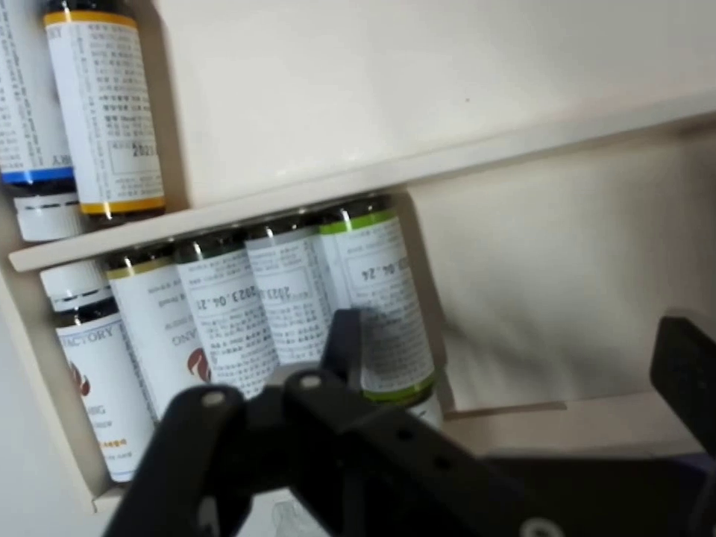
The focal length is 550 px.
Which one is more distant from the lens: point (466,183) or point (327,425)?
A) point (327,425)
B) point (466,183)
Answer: B
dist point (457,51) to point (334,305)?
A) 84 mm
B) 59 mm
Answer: A
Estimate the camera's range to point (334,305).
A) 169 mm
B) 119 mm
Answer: A
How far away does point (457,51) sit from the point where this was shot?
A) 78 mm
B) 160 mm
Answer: B
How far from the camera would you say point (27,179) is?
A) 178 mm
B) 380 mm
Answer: A
